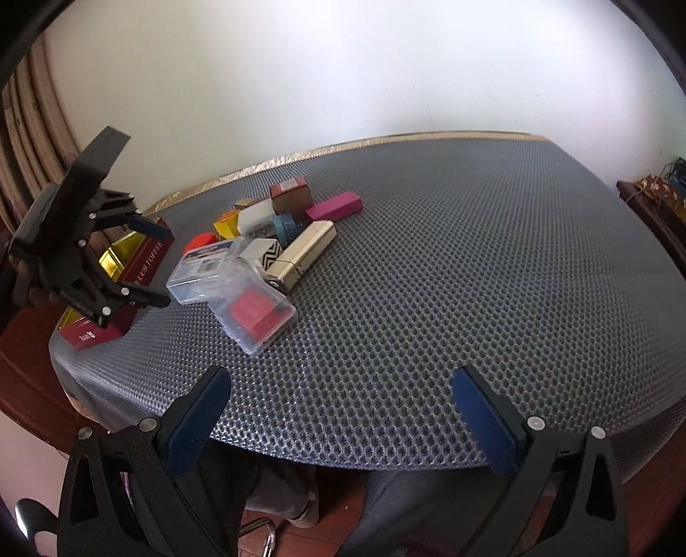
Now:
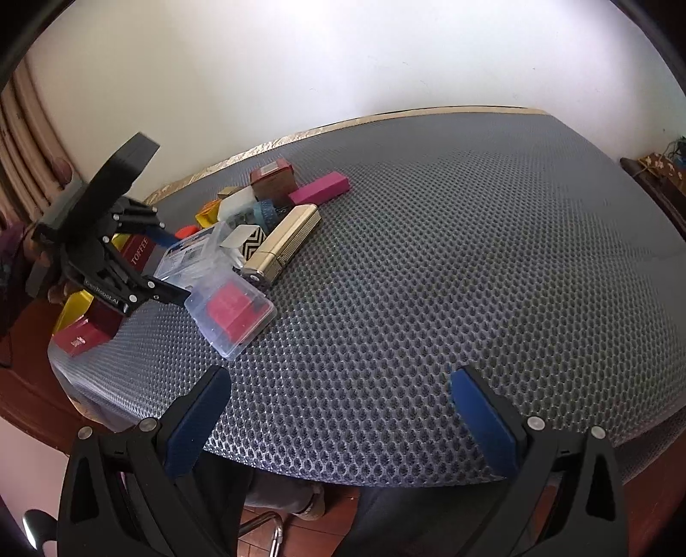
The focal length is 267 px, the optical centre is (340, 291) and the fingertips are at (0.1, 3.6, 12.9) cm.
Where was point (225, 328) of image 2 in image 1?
[250, 327]
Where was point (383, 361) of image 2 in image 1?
[395, 359]
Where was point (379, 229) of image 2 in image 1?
[390, 247]
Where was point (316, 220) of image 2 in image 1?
[332, 236]
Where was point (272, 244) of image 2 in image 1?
[292, 254]
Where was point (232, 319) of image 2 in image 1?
[257, 320]
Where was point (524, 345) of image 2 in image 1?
[521, 354]
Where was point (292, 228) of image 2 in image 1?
[311, 241]
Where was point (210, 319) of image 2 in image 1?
[233, 320]
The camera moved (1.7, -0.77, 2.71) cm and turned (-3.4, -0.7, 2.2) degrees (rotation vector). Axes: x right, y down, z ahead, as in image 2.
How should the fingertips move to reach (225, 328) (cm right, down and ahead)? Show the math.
Match in image 1: (250, 327)
Lens distortion: too large to triangulate
Depth ~ 19.5 cm
Right of the camera ~ -9.0 cm
Down from the camera ~ 2.9 cm
From the fingertips = (right, down, depth) - fingertips = (-9.0, 2.9, 19.5) - (0.1, 3.6, 12.9) = (-9.1, -0.7, 6.6) cm
Between the fingers? no
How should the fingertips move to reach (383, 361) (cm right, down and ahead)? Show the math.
Match in image 1: (395, 359)
Lens distortion: small
With the camera's turn undone = (395, 359) rotated by (3.4, 0.7, -2.2) degrees = (400, 340)
Parallax in y = 340 - 361 = -21 px
Pixels from centre = 340 - 291 = 49 px
Depth = (focal length * move down - pixels from centre * move ahead) / parallax = (267 * (-0.77) - 49 * 2.71) / (-21) = (-205.59 - 132.79) / (-21) = -338.38 / (-21) = 16.1 cm
Right of the camera ~ 2.7 cm
Down from the camera ~ 4.4 cm
From the fingertips = (right, down, depth) - fingertips = (2.7, 4.4, 16.1) - (0.1, 3.6, 12.9) = (2.6, 0.8, 3.2) cm
Between the fingers? no
